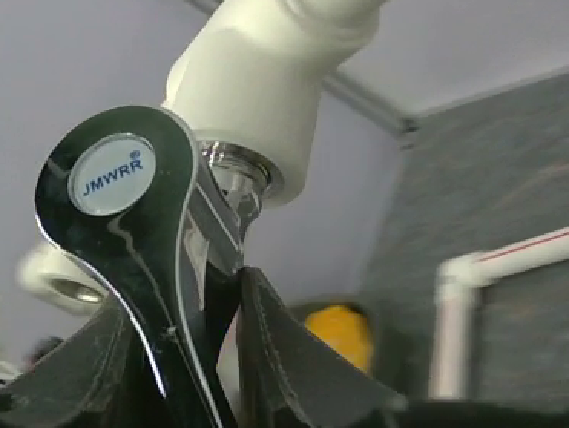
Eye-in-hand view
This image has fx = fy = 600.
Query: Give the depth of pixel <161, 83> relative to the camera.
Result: 30 in
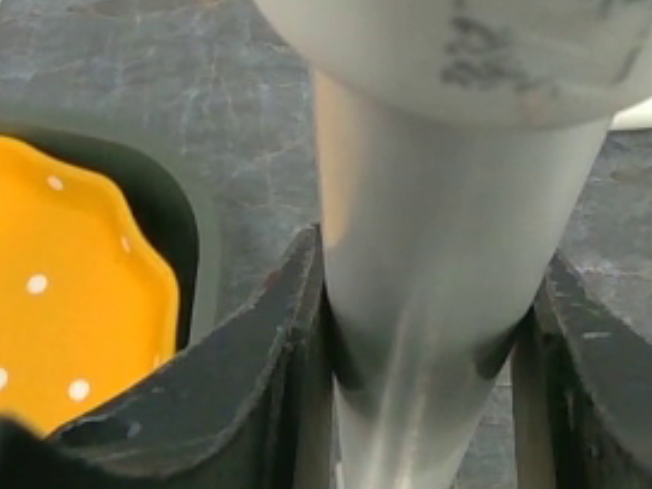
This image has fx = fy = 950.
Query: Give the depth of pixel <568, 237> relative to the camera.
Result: 17 in
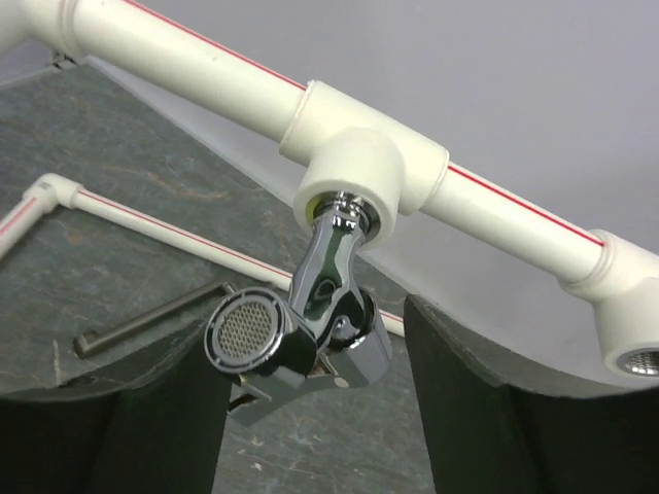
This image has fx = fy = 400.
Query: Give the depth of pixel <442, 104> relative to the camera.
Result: 20 in
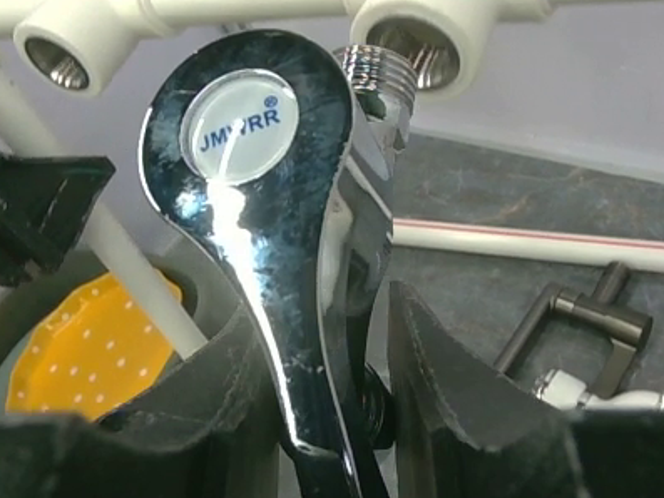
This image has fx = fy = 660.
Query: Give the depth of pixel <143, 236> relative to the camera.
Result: 32 in
